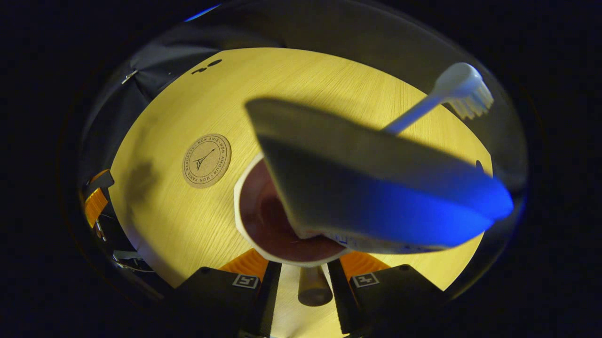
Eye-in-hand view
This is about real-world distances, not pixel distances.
What's the length of the vector from pixel (218, 79) to pixel (369, 95)? Round it. Write numbers in words. Answer: thirteen inches
What's the length of the vector from pixel (239, 118) to pixel (251, 138)? Round it. Write numbers in words. Answer: two inches
What's the length of the vector from pixel (300, 81) to pixel (359, 93)? Round it. Write numbers in words. Answer: four inches
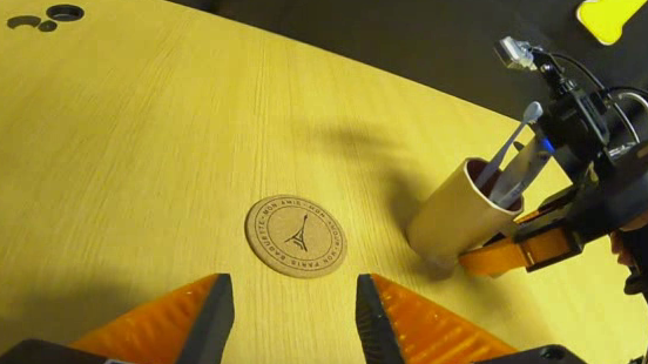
What's the length of the vector from the cup at (459, 221) to the round cork coaster at (296, 236)? Round it. Write numbers in words. Answer: six inches
What's the length of the vector from the wooden desktop at (45, 154) to pixel (59, 231)? Round it. Write numbers in words. Answer: three inches
What's the length of the vector from pixel (537, 331) to pixel (512, 88)? Round it. Write numbers in words. Answer: twenty-five inches
